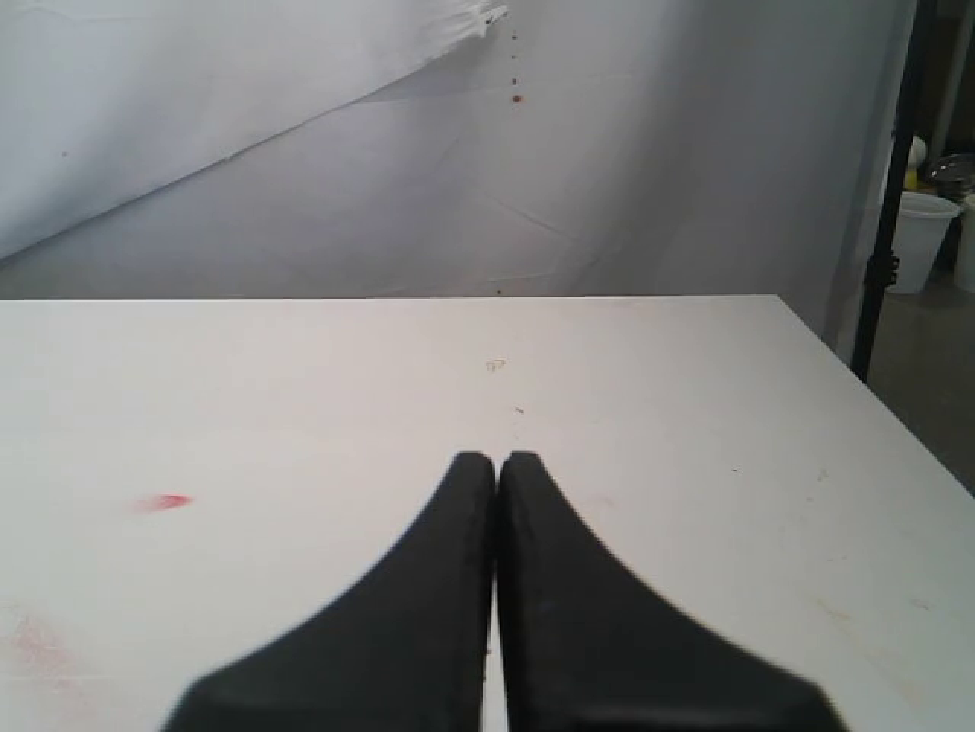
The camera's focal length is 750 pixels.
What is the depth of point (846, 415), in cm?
53.9
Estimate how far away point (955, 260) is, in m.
2.907
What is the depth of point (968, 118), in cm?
351.6
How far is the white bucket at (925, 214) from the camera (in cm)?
274.5
